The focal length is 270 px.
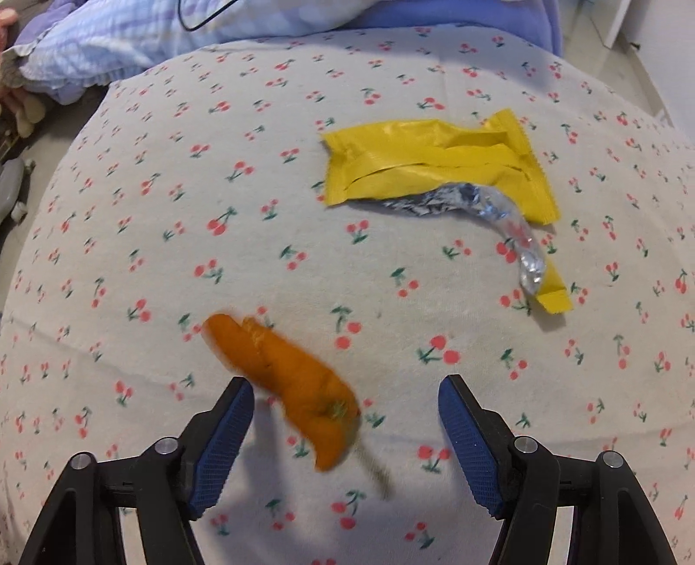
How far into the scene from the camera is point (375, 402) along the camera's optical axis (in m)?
0.11

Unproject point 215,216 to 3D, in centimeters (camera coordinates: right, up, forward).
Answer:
(-7.2, 4.0, 15.0)

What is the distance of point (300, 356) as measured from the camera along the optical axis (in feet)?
0.37

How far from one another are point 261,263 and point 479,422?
11.2cm

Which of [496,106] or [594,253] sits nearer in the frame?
[594,253]

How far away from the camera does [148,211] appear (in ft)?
0.52

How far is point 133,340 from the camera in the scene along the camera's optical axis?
130mm

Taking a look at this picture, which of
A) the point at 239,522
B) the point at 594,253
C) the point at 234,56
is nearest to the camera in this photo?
the point at 239,522

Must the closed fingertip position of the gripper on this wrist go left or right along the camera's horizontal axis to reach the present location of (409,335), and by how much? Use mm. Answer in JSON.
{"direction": "right", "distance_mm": 24}

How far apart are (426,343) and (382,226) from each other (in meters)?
0.06

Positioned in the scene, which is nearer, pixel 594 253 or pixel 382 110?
pixel 594 253

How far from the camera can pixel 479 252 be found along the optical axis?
13.2 centimetres

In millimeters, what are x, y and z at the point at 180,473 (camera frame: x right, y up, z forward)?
(-44, -48, 60)

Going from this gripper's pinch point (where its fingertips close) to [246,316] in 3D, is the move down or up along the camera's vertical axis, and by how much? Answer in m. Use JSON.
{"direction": "up", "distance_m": 0.025}

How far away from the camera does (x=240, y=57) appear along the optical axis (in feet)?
0.71

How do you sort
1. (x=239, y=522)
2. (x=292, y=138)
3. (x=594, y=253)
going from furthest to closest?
(x=292, y=138) → (x=594, y=253) → (x=239, y=522)

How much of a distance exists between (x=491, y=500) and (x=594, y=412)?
9.1cm

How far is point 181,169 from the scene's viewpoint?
0.548 feet

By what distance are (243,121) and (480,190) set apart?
15.7 cm

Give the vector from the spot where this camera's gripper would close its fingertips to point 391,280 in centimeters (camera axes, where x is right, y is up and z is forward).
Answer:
(1.8, 4.0, 0.1)

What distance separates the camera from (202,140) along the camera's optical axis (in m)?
0.17

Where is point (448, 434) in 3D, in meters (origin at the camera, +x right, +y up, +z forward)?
(0.037, -0.054, 0.101)

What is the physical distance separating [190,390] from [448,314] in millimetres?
119

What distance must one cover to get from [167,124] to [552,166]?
11.24 inches

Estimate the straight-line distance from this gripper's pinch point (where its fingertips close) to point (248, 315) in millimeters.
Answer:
52

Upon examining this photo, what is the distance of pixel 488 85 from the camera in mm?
175

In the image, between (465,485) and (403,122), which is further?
(403,122)
